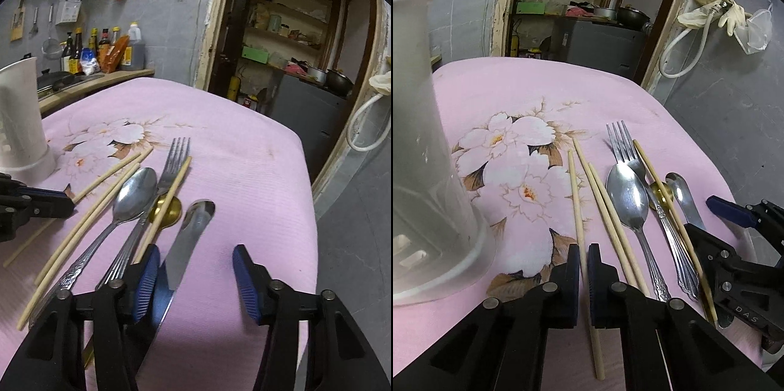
The z-distance from the camera to the fork seen at <623, 144> is 19 centimetres.
The steel spoon seen at <628, 197> has a depth from the camera of 15 centimetres.
From the lens, the pink flowered cloth seen at <524, 95> is about 22 centimetres away.
From the lens, the spot at pixel <587, 103> is about 25 centimetres away.
In this image, the depth of the gold spoon seen at <656, 190> is roughly 17 centimetres.
Between the spot at pixel <602, 211> and the spot at pixel <657, 153>, the object deeper in the scene is the spot at pixel <657, 153>.
